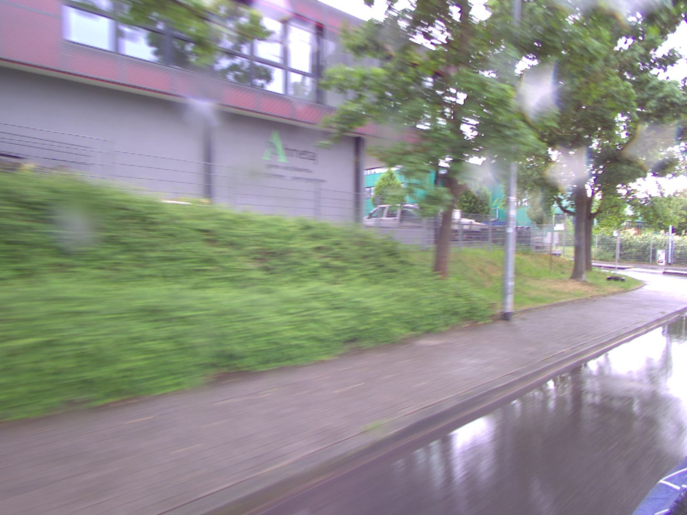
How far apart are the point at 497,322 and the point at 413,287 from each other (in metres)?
2.22

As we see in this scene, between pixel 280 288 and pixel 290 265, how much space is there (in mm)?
1263

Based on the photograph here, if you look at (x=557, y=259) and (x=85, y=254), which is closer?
(x=85, y=254)

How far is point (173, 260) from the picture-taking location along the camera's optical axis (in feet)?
19.7

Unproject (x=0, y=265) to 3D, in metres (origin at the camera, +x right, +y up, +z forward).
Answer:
(-3.68, -0.09, 4.63)

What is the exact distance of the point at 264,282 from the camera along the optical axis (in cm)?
687

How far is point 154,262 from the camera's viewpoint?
575cm

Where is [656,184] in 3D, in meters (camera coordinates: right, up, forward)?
(13.06, 2.93, 20.26)

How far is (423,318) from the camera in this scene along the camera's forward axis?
24.6 feet

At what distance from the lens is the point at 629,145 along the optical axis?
13606mm

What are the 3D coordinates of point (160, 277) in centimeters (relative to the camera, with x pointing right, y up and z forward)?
(-227, -24, 548)

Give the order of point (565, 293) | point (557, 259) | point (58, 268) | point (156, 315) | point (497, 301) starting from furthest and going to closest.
1. point (557, 259)
2. point (565, 293)
3. point (497, 301)
4. point (58, 268)
5. point (156, 315)

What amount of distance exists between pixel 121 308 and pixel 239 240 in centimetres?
298

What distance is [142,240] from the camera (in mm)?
5955

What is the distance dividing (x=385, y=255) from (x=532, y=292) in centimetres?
524

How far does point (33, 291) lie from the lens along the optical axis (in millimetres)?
4338

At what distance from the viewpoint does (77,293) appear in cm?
420

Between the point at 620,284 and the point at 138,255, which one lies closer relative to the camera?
the point at 138,255

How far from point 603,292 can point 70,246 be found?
14173mm

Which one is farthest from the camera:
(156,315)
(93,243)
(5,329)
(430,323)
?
(430,323)

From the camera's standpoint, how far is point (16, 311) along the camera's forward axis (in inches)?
146

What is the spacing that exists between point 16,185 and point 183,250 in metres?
2.20

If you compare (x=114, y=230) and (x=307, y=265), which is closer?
(x=114, y=230)
